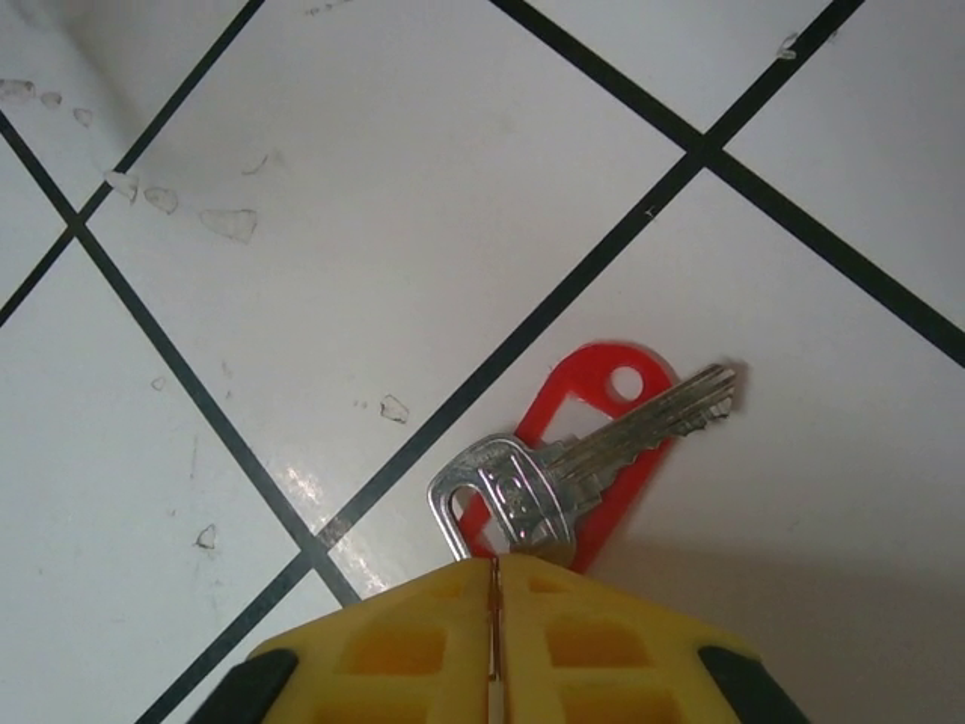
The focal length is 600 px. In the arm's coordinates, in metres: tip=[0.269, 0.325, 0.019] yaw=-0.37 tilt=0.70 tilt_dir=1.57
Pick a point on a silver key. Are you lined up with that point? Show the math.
Silver key: pixel (531, 490)
Spot straight below the gripper: (509, 579)
Gap right in the picture ≈ 0.005 m
Gap up in the picture ≈ 0.015 m
Picture right, in the arm's axes = (cos(yaw), sin(yaw)) = (cos(-0.37), sin(-0.37)) = (0.932, -0.362)
Picture up, in the arm's axes = (-sin(yaw), cos(yaw)) = (0.362, 0.932)
Move = gap right * picture right + gap up * picture up = 0.005 * (0.932, -0.362) + 0.015 * (0.362, 0.932) = (0.010, 0.012) m
Target = tip + move = (0.269, 0.325) + (0.010, 0.012) = (0.279, 0.337) m
Distance to move = sqrt(0.010^2 + 0.012^2) = 0.016 m
Lined up (within 0.02 m)? 0.016 < 0.02, so yes
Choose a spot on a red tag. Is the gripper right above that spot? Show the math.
Red tag: pixel (593, 389)
Spot straight below the gripper: (509, 579)
Gap right in the picture ≈ 0.016 m
Gap up in the picture ≈ 0.031 m
Picture right, in the arm's axes = (cos(yaw), sin(yaw)) = (cos(-0.37), sin(-0.37)) = (0.932, -0.362)
Picture up, in the arm's axes = (-sin(yaw), cos(yaw)) = (0.362, 0.932)
Move = gap right * picture right + gap up * picture up = 0.016 * (0.932, -0.362) + 0.031 * (0.362, 0.932) = (0.026, 0.023) m
Target = tip + move = (0.269, 0.325) + (0.026, 0.023) = (0.295, 0.348) m
Distance to move = sqrt(0.026^2 + 0.023^2) = 0.035 m
Lined up (within 0.02 m)? 0.035 >= 0.02, so no
